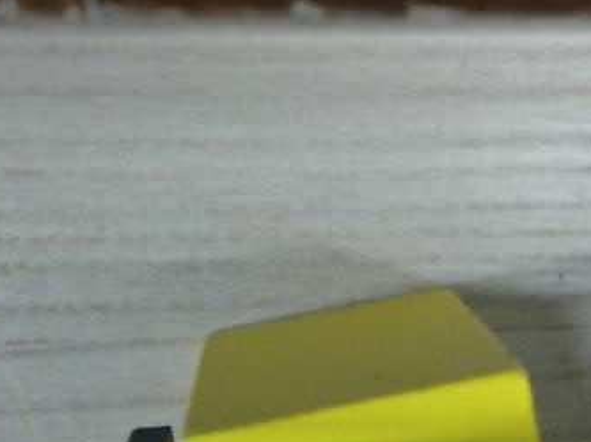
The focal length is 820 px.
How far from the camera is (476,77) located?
0.522 feet

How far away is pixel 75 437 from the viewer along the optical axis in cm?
16.8

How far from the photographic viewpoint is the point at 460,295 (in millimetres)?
166

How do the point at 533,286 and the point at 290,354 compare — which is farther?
the point at 533,286

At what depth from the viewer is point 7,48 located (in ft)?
0.508

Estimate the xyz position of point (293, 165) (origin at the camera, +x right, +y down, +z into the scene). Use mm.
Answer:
(0, -11, 161)

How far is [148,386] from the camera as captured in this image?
0.167m

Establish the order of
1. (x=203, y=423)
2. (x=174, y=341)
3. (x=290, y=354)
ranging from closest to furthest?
(x=203, y=423) < (x=290, y=354) < (x=174, y=341)

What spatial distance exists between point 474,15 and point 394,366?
71mm

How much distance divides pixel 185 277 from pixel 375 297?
38 mm

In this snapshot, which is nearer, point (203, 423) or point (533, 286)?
point (203, 423)

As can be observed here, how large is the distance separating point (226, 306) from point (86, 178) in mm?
37

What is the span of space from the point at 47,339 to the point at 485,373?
88mm

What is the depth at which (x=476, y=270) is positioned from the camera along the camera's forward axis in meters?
0.165

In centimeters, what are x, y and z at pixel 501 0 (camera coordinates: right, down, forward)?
(1.8, -1.9, 7.1)

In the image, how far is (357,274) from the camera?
0.165m

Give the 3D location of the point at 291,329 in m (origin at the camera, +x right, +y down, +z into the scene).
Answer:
(-0.001, 0.020, 0.157)

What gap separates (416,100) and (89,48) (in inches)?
2.50

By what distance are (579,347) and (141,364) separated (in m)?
0.088

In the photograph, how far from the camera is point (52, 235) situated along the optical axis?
0.529ft

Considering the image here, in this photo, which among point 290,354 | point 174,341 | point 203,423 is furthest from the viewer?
point 174,341

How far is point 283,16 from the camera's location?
0.234 feet

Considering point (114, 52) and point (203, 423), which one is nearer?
point (203, 423)
